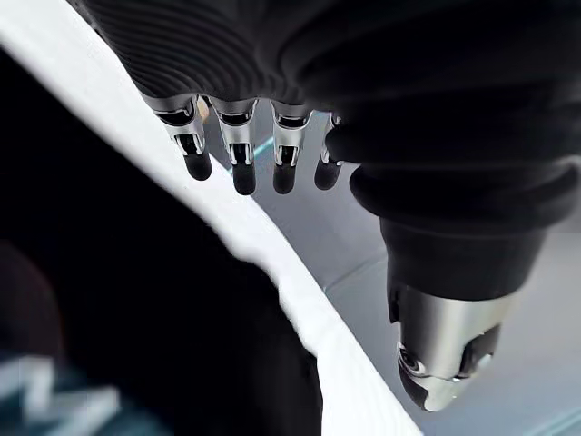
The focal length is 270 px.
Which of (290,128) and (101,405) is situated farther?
(290,128)

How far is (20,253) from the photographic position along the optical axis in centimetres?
10.6

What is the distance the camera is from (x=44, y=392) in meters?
0.082

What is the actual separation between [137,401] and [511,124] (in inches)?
5.42

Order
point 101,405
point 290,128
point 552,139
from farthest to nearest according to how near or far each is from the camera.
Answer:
1. point 290,128
2. point 101,405
3. point 552,139

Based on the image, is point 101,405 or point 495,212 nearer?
point 495,212

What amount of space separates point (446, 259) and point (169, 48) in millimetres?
85

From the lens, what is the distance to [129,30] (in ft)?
0.220

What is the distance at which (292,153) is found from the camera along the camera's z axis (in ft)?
0.564

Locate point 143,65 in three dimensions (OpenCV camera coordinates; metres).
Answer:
(-0.045, -0.047, 0.081)

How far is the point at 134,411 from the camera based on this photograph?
0.100m

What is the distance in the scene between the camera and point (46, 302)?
0.103 m

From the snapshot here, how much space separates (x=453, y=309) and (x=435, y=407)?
50 mm

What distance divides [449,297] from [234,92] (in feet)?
0.274

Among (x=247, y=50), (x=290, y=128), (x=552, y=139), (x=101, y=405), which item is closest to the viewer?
(x=552, y=139)

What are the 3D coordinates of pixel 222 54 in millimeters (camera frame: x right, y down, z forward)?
(-19, -43, 68)

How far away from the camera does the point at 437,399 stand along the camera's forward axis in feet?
0.299

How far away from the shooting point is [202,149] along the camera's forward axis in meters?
0.164

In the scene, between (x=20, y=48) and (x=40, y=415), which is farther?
(x=20, y=48)

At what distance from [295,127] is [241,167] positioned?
0.050 m

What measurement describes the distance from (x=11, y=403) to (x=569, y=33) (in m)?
0.142

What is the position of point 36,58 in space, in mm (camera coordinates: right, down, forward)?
(-173, -111, 179)

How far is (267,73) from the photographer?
0.071m
